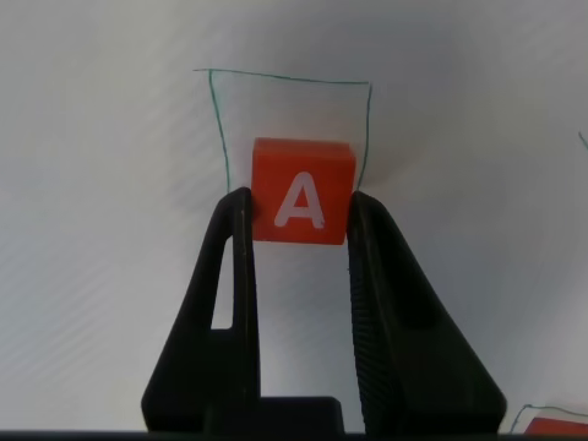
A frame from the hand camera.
[request] Range to pixel <287, 230>?
A. 0.118 metres B. 0.218 metres
[reply] A
[request] How far is pixel <27, 99> from where the picture was taken?
A. 0.115 metres B. 0.071 metres
[reply] A
[request] depth of pixel <402, 104>
A. 0.121 metres B. 0.084 metres C. 0.058 metres
[reply] A
[request] Please tell me the depth of pixel <426, 72> as seen from the camera.
A. 0.118 metres B. 0.054 metres
[reply] A
